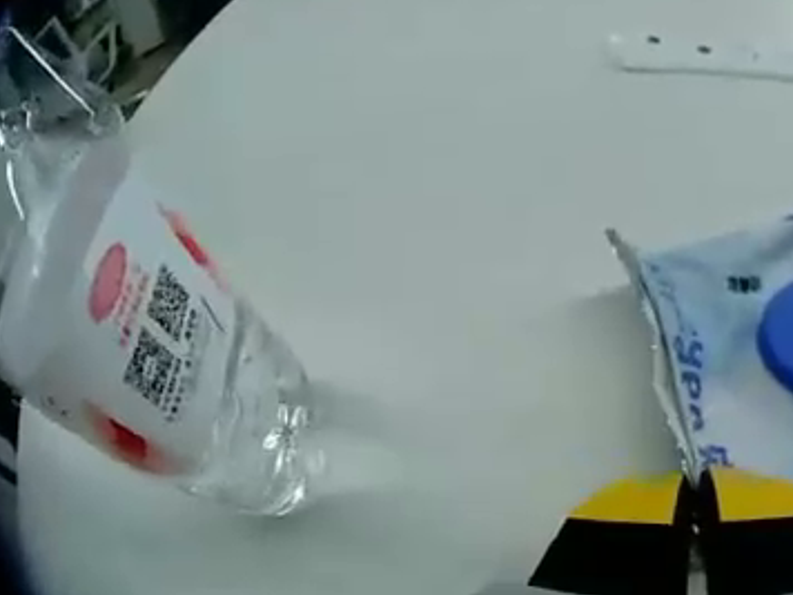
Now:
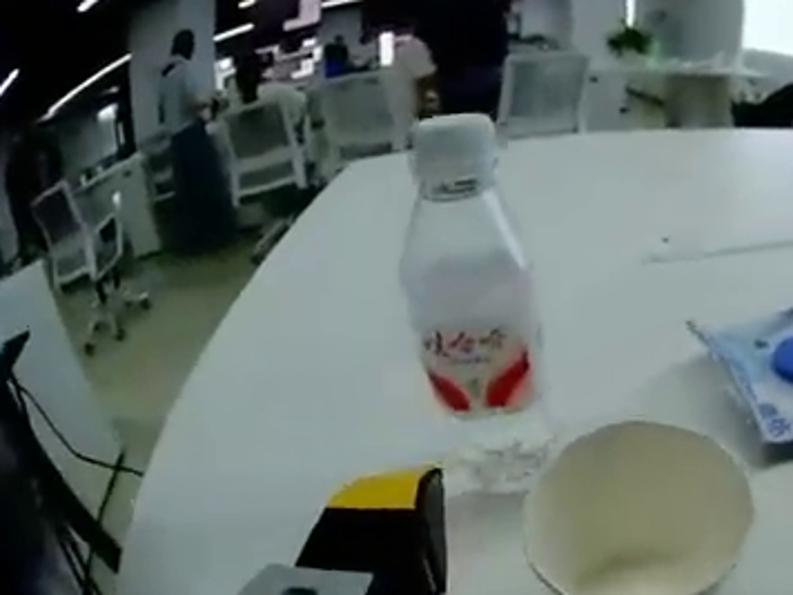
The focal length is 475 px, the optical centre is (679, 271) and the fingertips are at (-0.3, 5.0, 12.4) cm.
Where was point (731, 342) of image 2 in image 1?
[687, 273]
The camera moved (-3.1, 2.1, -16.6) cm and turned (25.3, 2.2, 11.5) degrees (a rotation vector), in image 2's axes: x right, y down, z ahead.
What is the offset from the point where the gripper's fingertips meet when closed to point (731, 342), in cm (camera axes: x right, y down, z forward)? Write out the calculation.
Same point in image 1: (687, 273)
Lens distortion: small
With the camera's turn undone = (687, 273) rotated by (-25.3, -2.2, -11.5) degrees = (692, 496)
Shift in y = 496 - 342 = 154 px
Pixels from centre = 496 - 271 = 225 px
Depth = (focal length · move down - pixels from centre · move ahead) / shift = (475 · 2.1 - 225 · (-16.6)) / 154 = (997.5 - (-3735)) / 154 = 4732.5 / 154 = 30.7 cm
Right of the camera = (x - centre x) · depth / focal length = (731 - 679) · 30.7 / 475 = 3.4 cm
Down from the camera = (y - centre y) · depth / focal length = (342 - 271) · 30.7 / 475 = 4.6 cm
Offset = (right, down, depth) - fingertips = (3.4, 4.6, 30.7) - (-0.3, 5.0, 12.4) = (3.7, -0.4, 18.3) cm
Between the fingers? no
